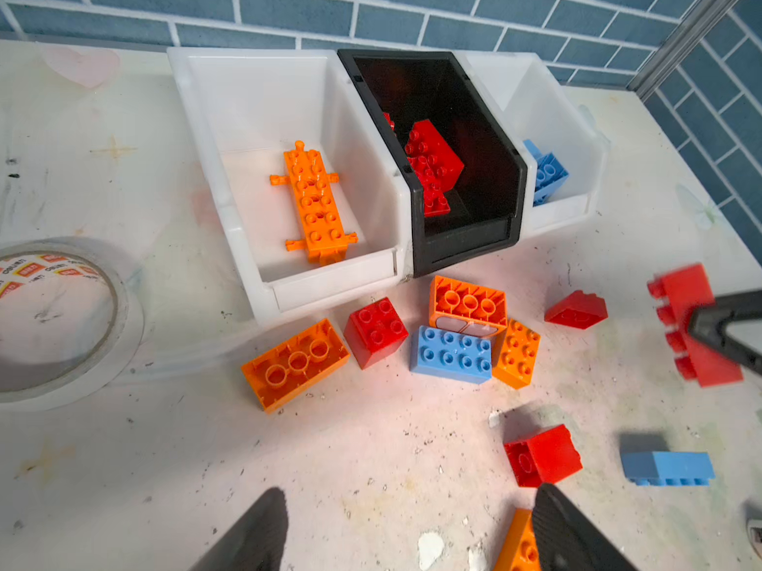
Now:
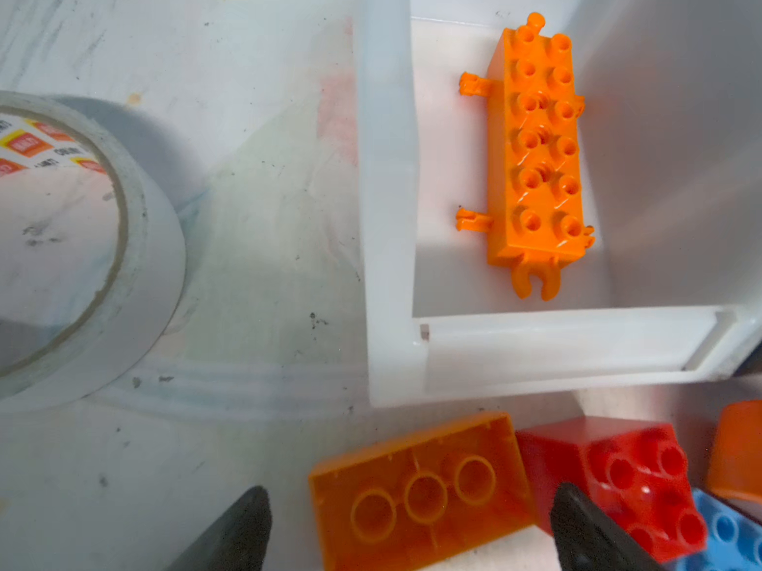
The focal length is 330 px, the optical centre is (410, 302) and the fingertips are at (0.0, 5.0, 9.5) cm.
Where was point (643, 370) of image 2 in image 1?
[377, 280]
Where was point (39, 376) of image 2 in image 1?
[76, 376]
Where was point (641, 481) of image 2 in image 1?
[376, 318]
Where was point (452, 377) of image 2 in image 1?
[291, 303]
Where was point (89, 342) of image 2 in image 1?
[103, 356]
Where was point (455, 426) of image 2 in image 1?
[304, 329]
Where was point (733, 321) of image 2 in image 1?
[396, 251]
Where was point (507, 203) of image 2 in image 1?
[305, 232]
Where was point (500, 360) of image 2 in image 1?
[310, 291]
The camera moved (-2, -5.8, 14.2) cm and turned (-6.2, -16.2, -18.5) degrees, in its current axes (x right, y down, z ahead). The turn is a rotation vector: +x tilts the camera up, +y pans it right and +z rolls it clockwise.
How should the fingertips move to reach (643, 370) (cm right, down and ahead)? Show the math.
Match in image 1: (377, 280)
Lens distortion: small
With the camera's turn undone = (377, 280) rotated by (6.2, 16.2, 18.5) degrees = (485, 249)
Parallax in x = 485 - 643 = -158 px
Pixels from centre = 485 - 410 = 75 px
Depth = (focal length × move right - pixels from centre × move ahead) / parallax = (330 × (-2) - 75 × 14.2) / (-158) = (-660 - 1065) / (-158) = -1725 / (-158) = 10.9 cm
Right of the camera = (x - centre x) × depth / focal length = (643 - 410) × 10.9 / 330 = 7.7 cm
Down from the camera = (y - centre y) × depth / focal length = (370 - 302) × 10.9 / 330 = 2.2 cm
Offset = (right, down, depth) - fingertips = (7.7, 2.2, 10.9) - (0.0, 5.0, 9.5) = (7.7, -2.8, 1.4) cm
Between the fingers? no
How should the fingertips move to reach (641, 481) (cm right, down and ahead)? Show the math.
Match in image 1: (376, 318)
Lens distortion: small
With the camera's turn undone = (376, 318) rotated by (6.2, 16.2, 18.5) degrees = (471, 286)
Parallax in y = 286 - 481 = -195 px
Pixels from centre = 286 - 302 = -16 px
Depth = (focal length × move down - pixels from centre × move ahead) / parallax = (330 × (-5.8) - (-16) × 14.2) / (-195) = (-1914 - (-227.2)) / (-195) = -1686.8 / (-195) = 8.7 cm
Right of the camera ≈ 6.2 cm
Down from the camera ≈ 4.4 cm
Offset = (right, down, depth) - fingertips = (6.2, 4.4, 8.7) - (0.0, 5.0, 9.5) = (6.2, -0.6, -0.8) cm
Between the fingers? no
